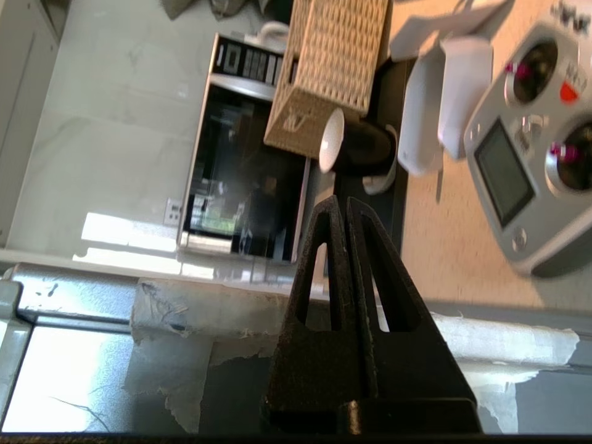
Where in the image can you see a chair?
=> I don't see the chair anywhere in the frame.
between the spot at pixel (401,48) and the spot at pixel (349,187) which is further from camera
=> the spot at pixel (349,187)
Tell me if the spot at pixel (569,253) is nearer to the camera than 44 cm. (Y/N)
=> Y
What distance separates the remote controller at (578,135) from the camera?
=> approximately 24.5 cm
